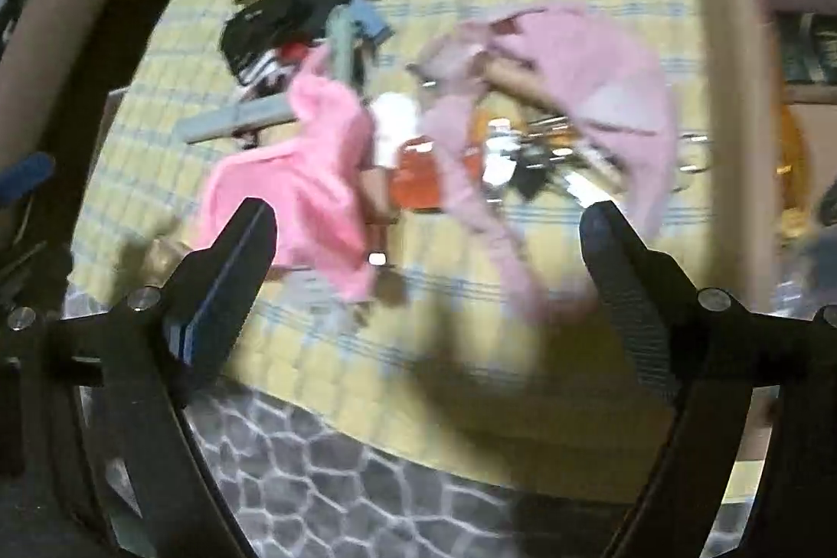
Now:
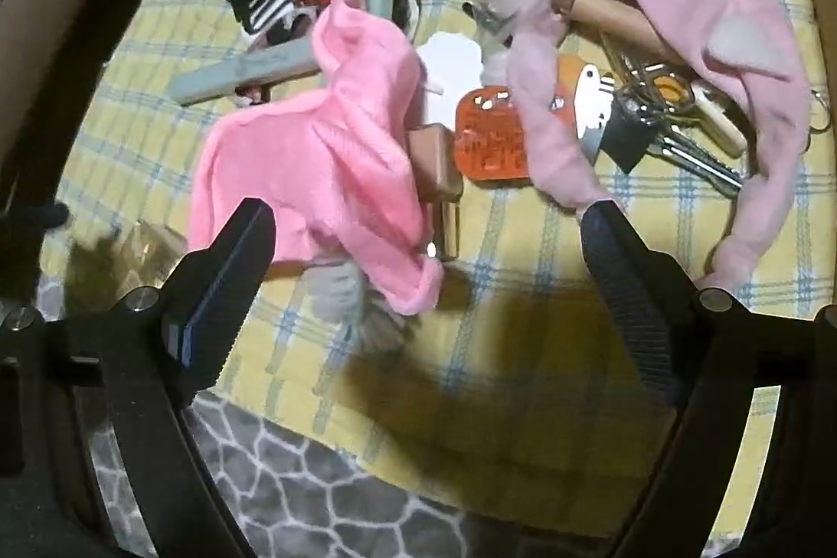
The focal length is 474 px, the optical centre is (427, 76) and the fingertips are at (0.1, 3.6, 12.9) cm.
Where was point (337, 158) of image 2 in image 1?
[300, 194]
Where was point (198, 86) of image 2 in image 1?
[201, 128]
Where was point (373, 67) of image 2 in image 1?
[329, 126]
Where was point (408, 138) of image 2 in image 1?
[359, 176]
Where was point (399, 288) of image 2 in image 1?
[347, 287]
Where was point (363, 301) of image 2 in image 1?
[327, 296]
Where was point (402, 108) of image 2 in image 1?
[354, 155]
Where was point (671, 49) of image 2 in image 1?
[560, 109]
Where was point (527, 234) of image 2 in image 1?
[449, 249]
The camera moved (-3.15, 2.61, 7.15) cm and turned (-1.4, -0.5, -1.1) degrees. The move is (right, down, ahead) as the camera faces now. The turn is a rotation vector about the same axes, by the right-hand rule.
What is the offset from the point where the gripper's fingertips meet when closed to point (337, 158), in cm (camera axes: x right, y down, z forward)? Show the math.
Same point in image 1: (300, 194)
Lens distortion: too large to triangulate
Depth by eye ≈ 19.6 cm
Right of the camera = (x − centre x) × depth / focal length = (337 − 427) × 19.6 / 474 = -3.7 cm
Down from the camera = (y − centre y) × depth / focal length = (158 − 76) × 19.6 / 474 = 3.4 cm
Offset = (right, down, depth) − fingertips = (-3.7, 3.4, 19.6) − (0.1, 3.6, 12.9) = (-3.8, -0.2, 6.7) cm
Is that point where the fingertips would close? no
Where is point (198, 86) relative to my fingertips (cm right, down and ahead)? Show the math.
Same point in image 1: (201, 128)
Lens distortion: too large to triangulate
Depth by eye ≈ 32.1 cm
Right of the camera ≈ -16.8 cm
Down from the camera ≈ 0.7 cm
Offset = (right, down, depth) − fingertips = (-16.8, 0.7, 32.1) − (0.1, 3.6, 12.9) = (-16.9, -2.9, 19.2) cm
Is that point where the fingertips would close? no
